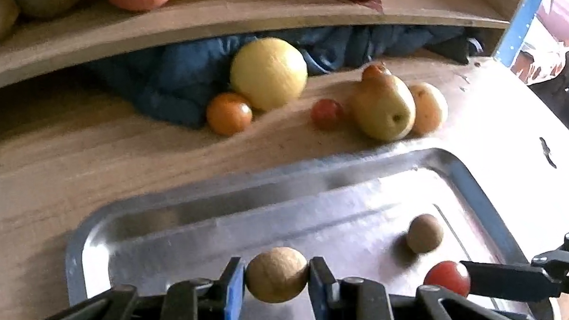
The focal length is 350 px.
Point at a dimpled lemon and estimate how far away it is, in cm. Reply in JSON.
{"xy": [268, 70], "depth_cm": 24.7}
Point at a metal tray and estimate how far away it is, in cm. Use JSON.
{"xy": [347, 208], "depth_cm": 23.4}
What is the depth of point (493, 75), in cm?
40.8
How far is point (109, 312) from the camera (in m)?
0.078
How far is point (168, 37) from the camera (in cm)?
22.7
